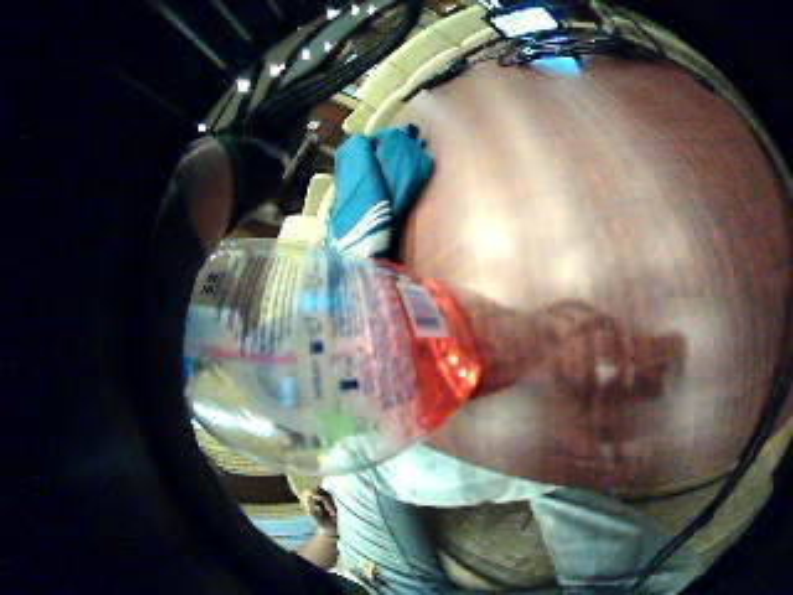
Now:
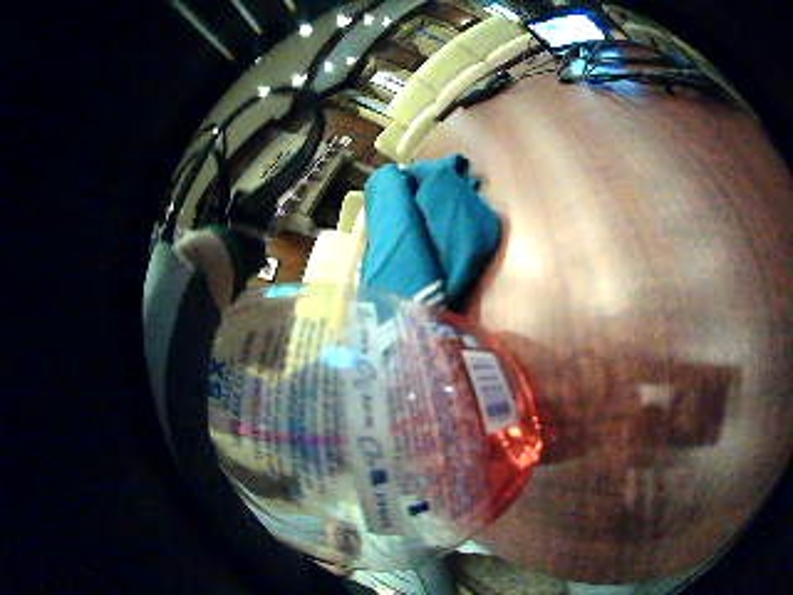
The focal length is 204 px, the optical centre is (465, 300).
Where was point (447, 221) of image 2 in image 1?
[395, 163]
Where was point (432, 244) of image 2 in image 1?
[384, 179]
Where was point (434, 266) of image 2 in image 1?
[385, 193]
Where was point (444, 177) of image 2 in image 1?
[396, 134]
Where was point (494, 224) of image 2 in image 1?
[428, 161]
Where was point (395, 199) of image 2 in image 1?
[359, 155]
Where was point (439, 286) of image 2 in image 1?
[387, 203]
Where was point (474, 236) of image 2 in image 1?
[415, 171]
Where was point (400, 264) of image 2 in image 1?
[362, 197]
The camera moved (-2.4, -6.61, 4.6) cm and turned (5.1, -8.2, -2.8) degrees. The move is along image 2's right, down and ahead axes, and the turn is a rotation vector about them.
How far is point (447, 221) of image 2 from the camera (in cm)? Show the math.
Match in image 1: (395, 163)
Lens distortion: too large to triangulate
Depth by eye ≈ 14.6 cm
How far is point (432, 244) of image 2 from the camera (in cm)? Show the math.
Match in image 1: (384, 179)
Lens distortion: too large to triangulate
Depth by eye ≈ 15.2 cm
